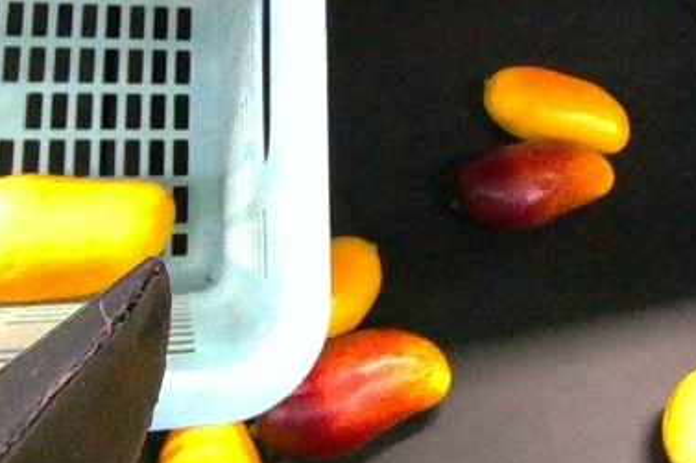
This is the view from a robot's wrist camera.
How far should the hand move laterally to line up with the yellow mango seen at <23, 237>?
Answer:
19.8cm to the left
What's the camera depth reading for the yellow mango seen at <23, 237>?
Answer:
Roughly 35.7cm
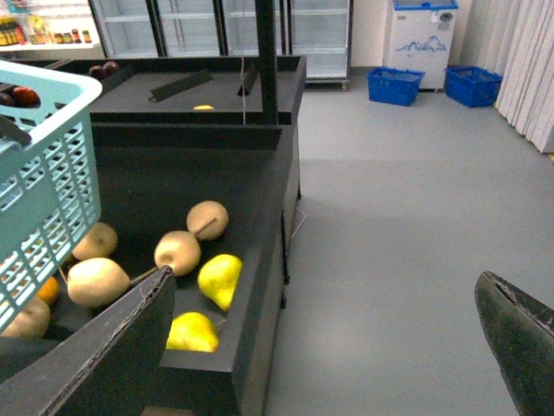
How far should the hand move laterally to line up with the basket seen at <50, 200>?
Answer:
26.3cm to the left
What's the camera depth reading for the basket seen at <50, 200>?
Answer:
Roughly 37.7cm
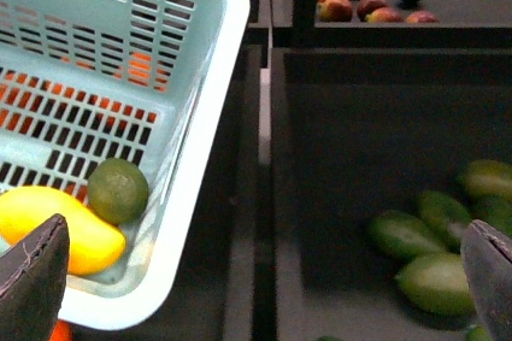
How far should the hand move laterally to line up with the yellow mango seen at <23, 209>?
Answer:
18.9cm to the left
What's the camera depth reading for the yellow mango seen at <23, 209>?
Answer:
Roughly 42.6cm
